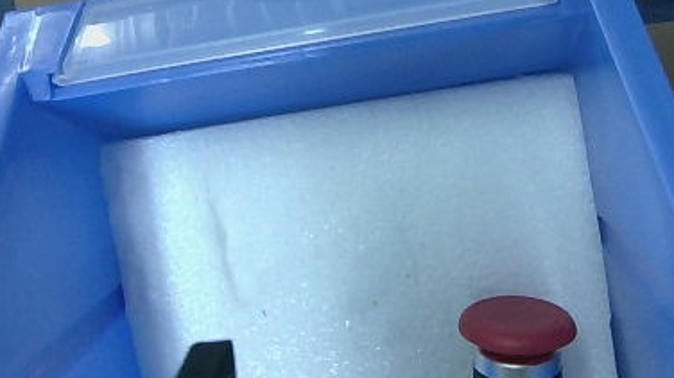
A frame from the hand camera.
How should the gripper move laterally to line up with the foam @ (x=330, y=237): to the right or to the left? Left.
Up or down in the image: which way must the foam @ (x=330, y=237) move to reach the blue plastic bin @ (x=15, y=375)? Down.
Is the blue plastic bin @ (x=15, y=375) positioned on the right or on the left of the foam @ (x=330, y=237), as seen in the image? Left.
